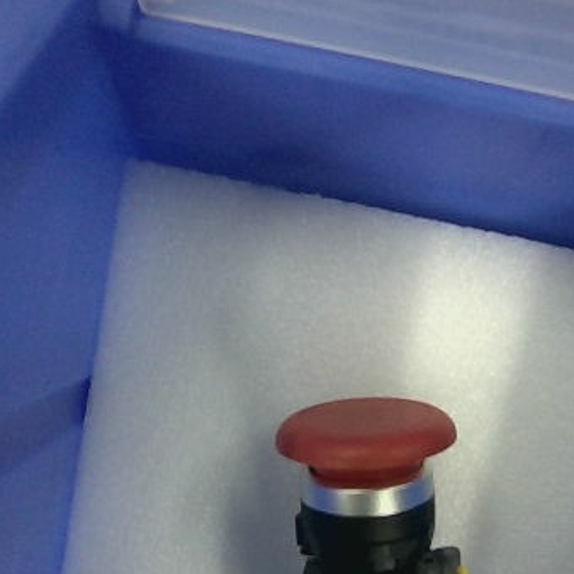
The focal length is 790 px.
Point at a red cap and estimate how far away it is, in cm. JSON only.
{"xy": [359, 442], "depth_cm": 16.0}
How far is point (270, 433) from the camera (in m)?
0.20
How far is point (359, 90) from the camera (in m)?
0.15
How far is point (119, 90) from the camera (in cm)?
16.0
